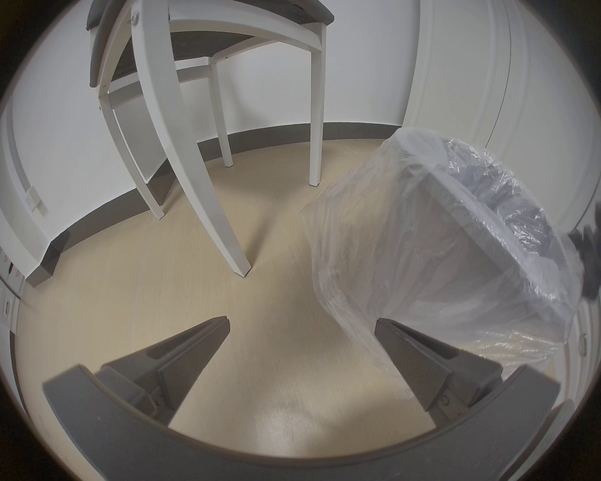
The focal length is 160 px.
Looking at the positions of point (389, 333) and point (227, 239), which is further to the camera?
point (227, 239)

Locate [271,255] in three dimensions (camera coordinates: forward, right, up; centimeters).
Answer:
(32.3, -5.7, -2.9)

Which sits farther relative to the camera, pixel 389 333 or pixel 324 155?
pixel 324 155

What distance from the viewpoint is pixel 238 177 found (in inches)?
20.68

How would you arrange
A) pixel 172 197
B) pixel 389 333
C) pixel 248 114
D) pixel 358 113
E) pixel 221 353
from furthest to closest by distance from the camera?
pixel 358 113 → pixel 248 114 → pixel 172 197 → pixel 221 353 → pixel 389 333

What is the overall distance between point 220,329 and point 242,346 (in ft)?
0.588

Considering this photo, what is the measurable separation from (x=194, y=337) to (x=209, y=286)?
0.826 feet

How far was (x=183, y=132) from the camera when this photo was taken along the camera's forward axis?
0.347 ft

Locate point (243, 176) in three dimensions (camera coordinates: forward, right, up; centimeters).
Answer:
(52.5, -19.8, 22.4)

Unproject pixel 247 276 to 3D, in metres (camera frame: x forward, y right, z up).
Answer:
(0.293, -0.100, -0.066)

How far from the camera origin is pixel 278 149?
2.226 ft

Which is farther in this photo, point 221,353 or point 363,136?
point 363,136

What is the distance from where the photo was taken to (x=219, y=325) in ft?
0.269

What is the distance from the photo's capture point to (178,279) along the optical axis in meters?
0.283

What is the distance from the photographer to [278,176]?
51.6 centimetres

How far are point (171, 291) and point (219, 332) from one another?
0.287 metres

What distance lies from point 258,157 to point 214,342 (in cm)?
69.4

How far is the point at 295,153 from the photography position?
2.114 feet

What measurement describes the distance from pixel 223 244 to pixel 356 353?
25.5 cm

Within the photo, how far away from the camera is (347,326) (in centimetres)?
23.6

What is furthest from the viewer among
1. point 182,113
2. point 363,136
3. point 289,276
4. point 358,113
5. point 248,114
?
point 363,136

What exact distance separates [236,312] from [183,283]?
0.443 ft

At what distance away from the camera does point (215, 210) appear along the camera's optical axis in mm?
179
